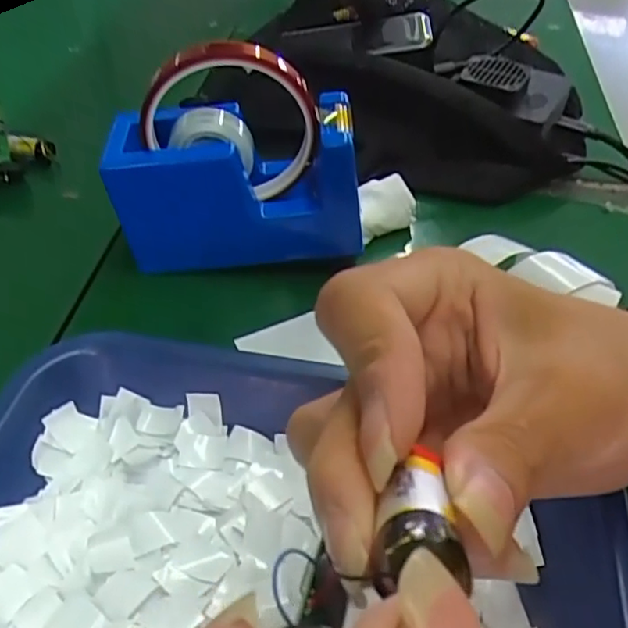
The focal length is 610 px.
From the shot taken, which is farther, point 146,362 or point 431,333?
point 146,362

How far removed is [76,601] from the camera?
0.705 feet

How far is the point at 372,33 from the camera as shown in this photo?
18.68 inches

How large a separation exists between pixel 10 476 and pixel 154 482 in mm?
55

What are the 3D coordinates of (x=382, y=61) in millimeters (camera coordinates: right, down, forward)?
(47, -173, 417)

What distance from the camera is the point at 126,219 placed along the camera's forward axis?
327mm

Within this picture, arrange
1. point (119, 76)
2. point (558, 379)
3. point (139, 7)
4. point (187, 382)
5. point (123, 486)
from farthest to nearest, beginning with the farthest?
point (119, 76), point (139, 7), point (187, 382), point (123, 486), point (558, 379)

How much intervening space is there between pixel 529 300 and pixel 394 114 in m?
0.306

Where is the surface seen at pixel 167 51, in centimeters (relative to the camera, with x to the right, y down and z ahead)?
(-22.0, -39.4, 91.7)

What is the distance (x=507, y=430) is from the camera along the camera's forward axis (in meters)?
0.129

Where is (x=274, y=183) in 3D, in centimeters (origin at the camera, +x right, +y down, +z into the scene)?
(-2.2, -7.2, 33.7)

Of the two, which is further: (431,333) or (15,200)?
(15,200)

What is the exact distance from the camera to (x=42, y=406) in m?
0.260

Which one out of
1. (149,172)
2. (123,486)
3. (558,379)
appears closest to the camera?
(558,379)

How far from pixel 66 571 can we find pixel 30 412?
0.222 feet

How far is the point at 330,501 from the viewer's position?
111mm

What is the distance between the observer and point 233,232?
0.336 m

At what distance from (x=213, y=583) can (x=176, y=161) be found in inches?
7.63

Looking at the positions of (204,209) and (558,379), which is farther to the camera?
(204,209)

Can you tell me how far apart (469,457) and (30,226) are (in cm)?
41.1

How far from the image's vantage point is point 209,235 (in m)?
0.337

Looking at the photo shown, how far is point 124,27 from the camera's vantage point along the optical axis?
932 mm

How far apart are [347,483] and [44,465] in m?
0.188
